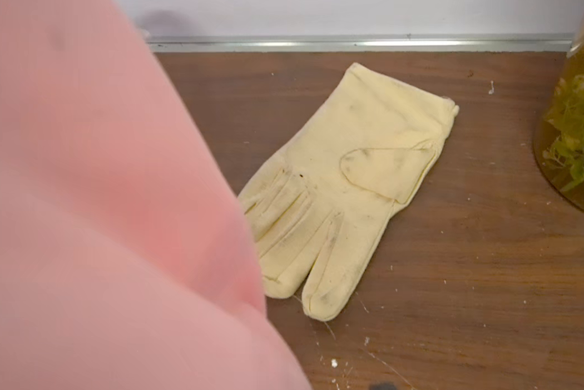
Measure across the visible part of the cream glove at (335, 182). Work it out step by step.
Real size ~ 12.4 cm
Endpoints: (281, 148), (390, 217)
Size in the image = sqrt((390 - 281)**2 + (217 - 148)**2) = 129 px
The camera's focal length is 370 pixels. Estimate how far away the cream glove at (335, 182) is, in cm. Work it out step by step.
Depth = focal length * real size / size in the image = 370 * 12.4 / 129 = 35.6 cm
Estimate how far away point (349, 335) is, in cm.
28.3
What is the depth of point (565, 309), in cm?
28.3
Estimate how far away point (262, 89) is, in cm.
43.8
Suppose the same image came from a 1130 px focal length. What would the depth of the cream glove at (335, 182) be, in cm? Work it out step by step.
Depth = focal length * real size / size in the image = 1130 * 12.4 / 129 = 108.6 cm
